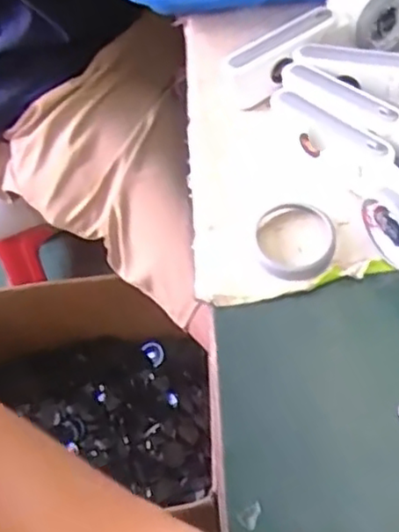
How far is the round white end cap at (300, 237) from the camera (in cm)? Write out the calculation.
Edges: (255, 242), (336, 242)
Physical span ~ 5.5 cm
Span in the image = 336 - 255 = 81 px
Focal length ~ 650 px
Depth = focal length * physical span / span in the image = 650 * 5.5 / 81 = 44.1 cm
